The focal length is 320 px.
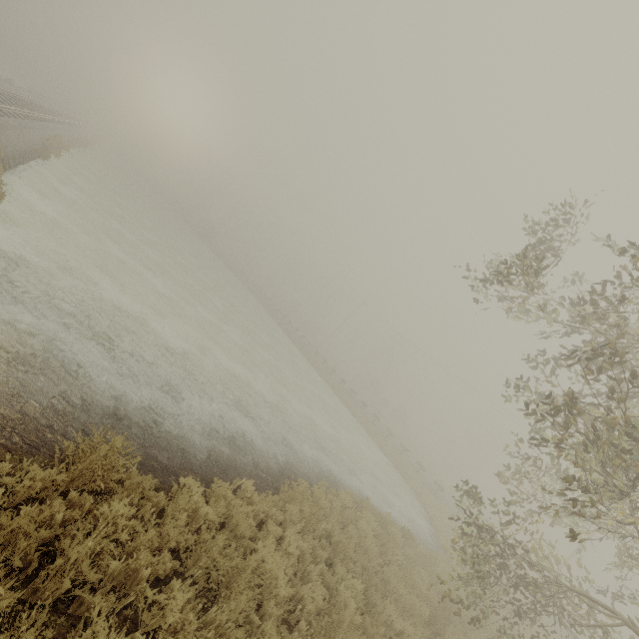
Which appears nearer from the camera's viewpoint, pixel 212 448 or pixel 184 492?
pixel 184 492

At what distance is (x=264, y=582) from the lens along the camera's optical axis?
5.30m

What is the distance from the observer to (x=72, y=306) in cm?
855

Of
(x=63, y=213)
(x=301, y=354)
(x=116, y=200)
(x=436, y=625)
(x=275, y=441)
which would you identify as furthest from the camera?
(x=301, y=354)

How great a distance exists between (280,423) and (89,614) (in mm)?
9731

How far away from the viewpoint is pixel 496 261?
8.72 meters

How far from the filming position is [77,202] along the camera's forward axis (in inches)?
722

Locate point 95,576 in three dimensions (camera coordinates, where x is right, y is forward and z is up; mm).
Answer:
(-2371, 3379, -2719)

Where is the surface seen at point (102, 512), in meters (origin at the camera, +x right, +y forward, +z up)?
(-2.67, 3.92, -2.37)

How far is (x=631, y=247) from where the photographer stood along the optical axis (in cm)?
484

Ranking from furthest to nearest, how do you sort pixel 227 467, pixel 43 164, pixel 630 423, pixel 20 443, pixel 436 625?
pixel 43 164 → pixel 436 625 → pixel 227 467 → pixel 630 423 → pixel 20 443

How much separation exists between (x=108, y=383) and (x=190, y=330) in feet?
25.5

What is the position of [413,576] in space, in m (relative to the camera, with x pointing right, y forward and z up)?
(2.70, 9.14, -7.36)

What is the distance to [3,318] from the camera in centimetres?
618

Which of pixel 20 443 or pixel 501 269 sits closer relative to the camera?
pixel 20 443

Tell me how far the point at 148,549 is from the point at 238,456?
4533 mm

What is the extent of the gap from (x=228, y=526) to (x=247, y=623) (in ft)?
5.13

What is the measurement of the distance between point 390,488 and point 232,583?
15895 mm

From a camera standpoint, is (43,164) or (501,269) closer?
(501,269)

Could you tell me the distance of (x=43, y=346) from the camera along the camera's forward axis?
6.34 metres
